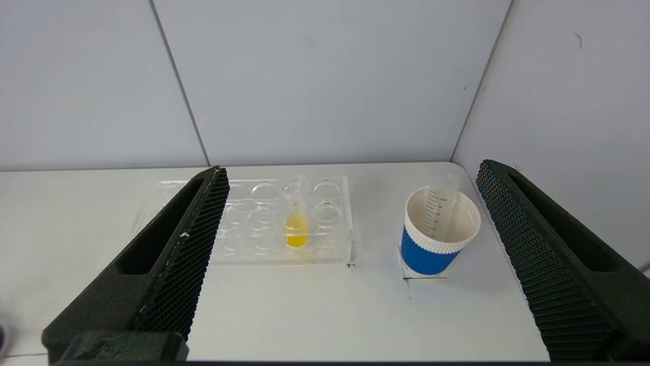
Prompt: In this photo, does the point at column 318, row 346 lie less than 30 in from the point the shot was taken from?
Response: Yes.

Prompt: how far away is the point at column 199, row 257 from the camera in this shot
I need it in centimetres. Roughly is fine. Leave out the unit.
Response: 10

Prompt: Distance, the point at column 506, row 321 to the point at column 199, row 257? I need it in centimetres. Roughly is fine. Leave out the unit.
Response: 37

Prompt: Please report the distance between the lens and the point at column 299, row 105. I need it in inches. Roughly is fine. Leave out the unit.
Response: 18

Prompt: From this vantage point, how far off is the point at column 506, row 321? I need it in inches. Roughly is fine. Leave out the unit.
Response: 14

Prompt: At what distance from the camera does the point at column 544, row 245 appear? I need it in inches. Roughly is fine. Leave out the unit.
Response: 3

